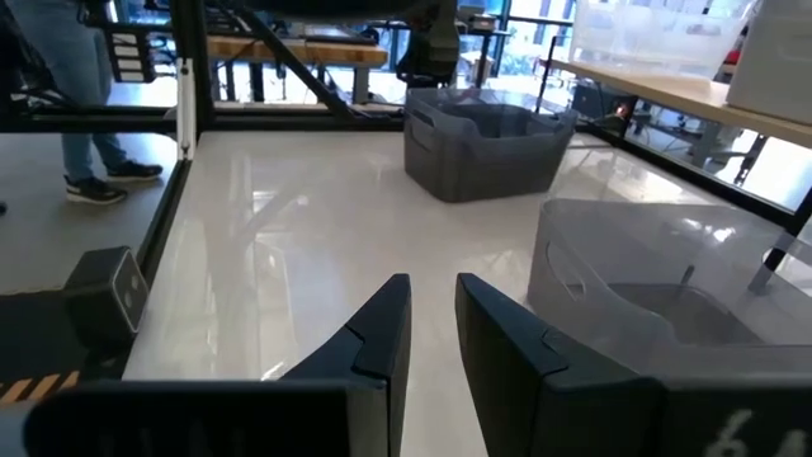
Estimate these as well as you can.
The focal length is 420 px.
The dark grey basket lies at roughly 18.0 inches from the camera.
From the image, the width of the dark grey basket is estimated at 7.7 inches.
